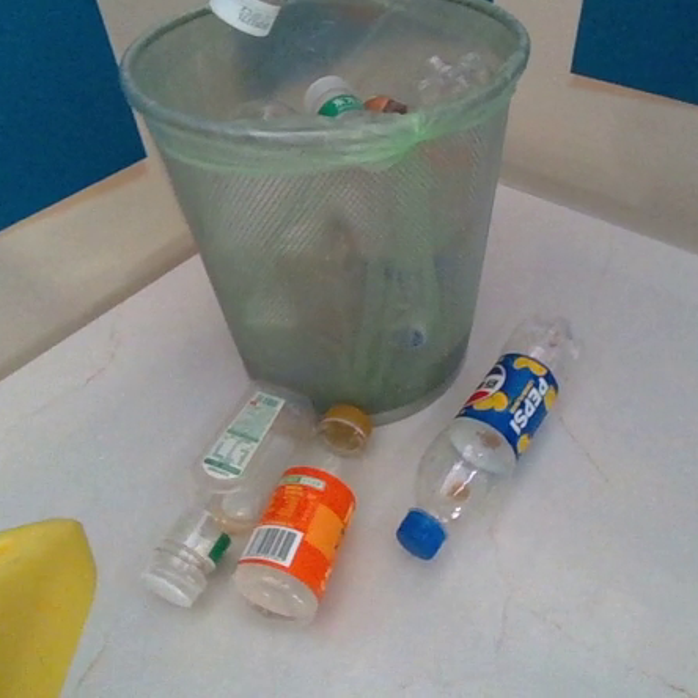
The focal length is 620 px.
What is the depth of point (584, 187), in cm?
79.6
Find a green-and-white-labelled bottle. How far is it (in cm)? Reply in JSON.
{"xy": [242, 436], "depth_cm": 44.5}
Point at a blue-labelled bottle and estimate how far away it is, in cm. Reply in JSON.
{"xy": [502, 417], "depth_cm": 45.0}
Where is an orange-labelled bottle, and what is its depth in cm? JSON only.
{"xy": [297, 533], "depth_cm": 38.7}
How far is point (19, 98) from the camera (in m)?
0.49
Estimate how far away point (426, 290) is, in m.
0.43
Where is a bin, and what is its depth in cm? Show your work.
Location: (343, 244)
Opposite edges: (158, 153), (489, 222)
Apparent span = sqrt((489 - 158)^2 + (222 - 153)^2) = 338 px
Actual span ≈ 22.2 cm
Distance = focal length * actual span / apparent span = 620 * 22.2 / 338 = 40.7 cm
